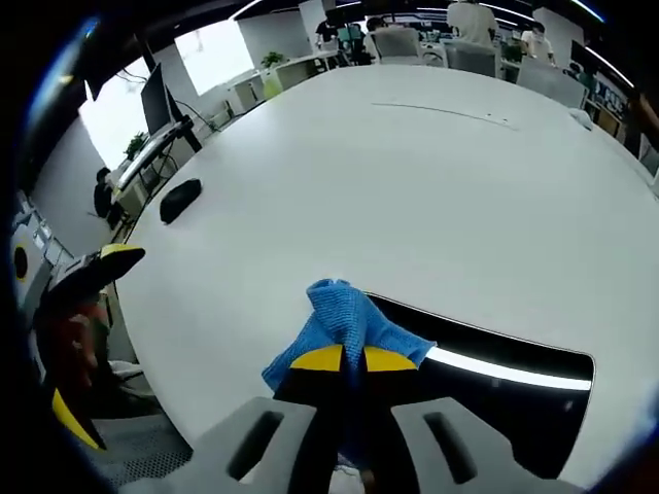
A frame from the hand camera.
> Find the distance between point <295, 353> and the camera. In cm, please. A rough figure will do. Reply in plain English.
The camera is 12 centimetres from point <295, 353>.
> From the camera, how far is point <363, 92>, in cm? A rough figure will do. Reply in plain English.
Somewhere near 45 centimetres.
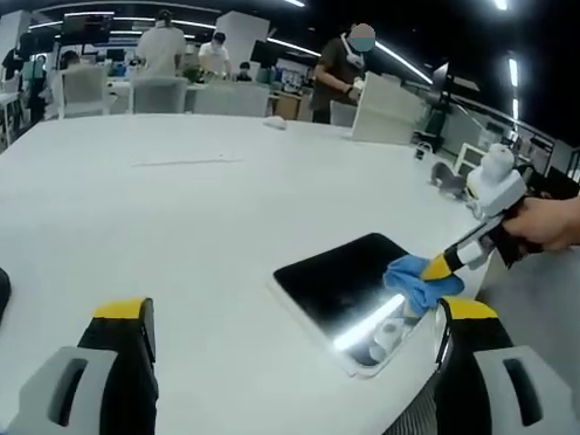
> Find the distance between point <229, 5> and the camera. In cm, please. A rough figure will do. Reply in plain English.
The camera is 362 centimetres from point <229, 5>.
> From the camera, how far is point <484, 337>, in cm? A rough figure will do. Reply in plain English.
Somewhere near 6 centimetres.
